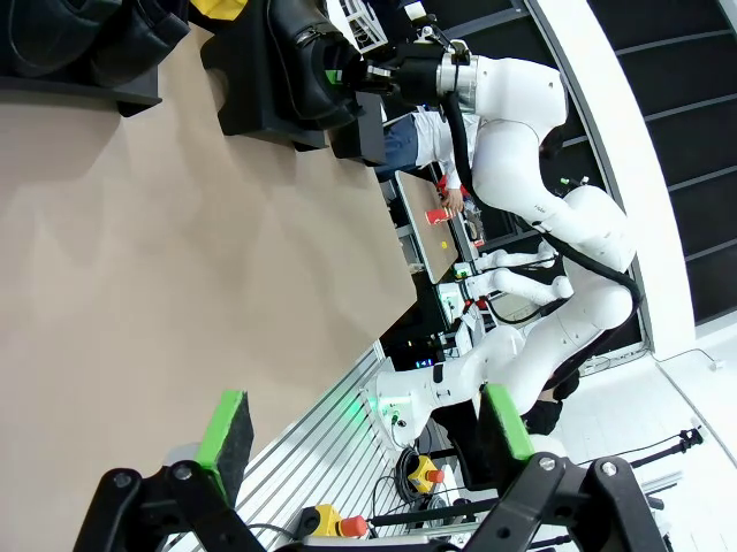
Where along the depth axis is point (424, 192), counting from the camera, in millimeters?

About 2445 mm from the camera.

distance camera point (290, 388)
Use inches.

About 20.4 in.

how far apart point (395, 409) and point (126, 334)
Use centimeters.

I get 81.4 cm.

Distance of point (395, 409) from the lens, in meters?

Point (395, 409) sits about 1.026 m away.

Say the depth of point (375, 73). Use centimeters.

Point (375, 73) sits about 52.1 cm away.

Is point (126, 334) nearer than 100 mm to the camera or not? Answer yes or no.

no

